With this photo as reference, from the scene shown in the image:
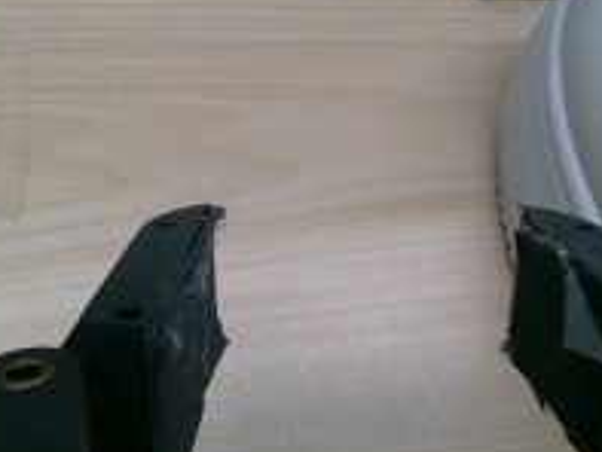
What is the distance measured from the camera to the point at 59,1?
207mm

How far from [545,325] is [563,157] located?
63mm

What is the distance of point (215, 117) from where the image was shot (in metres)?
0.179

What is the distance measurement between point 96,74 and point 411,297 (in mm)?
107

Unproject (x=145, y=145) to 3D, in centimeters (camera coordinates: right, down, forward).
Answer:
(-4.0, -2.1, 17.1)

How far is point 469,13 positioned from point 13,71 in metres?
0.145

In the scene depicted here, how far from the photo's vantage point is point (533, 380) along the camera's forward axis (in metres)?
0.093

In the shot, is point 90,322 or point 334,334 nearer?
point 90,322

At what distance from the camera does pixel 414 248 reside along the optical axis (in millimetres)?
157

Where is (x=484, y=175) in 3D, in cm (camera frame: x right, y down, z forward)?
(4.9, -1.3, 17.5)

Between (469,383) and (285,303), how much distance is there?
0.137 ft

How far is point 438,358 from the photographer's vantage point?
5.49 inches

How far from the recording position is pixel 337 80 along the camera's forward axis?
195 mm

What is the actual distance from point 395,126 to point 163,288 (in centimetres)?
11.9

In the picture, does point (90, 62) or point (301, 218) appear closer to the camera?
point (301, 218)

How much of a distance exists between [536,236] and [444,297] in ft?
0.190

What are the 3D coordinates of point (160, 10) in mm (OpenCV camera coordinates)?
(-44, -68, 209)

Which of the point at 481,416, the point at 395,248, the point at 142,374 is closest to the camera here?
the point at 142,374

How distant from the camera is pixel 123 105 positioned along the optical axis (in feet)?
0.589

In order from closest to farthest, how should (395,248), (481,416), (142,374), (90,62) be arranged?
1. (142,374)
2. (481,416)
3. (395,248)
4. (90,62)

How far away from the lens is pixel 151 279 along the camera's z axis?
8.1 centimetres

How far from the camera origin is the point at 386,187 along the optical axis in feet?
0.555
